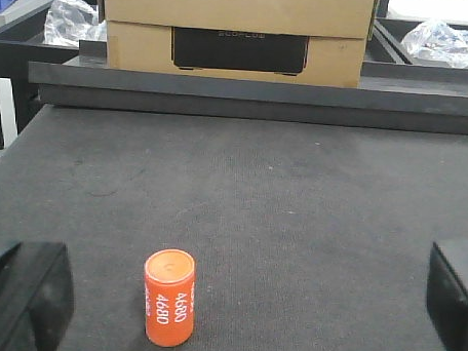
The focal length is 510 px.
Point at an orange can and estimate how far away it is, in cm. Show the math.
Position in the image: (169, 269)
Edges: (169, 249), (169, 346)
Size in the image = 346 - 249 = 97 px
Physical size ≈ 8.9 cm
Distance from the camera = focal length × physical size / size in the image = 510 × 8.9 / 97 = 46.8 cm
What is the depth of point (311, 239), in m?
0.643
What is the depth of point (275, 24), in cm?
88.1
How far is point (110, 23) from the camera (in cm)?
86.4
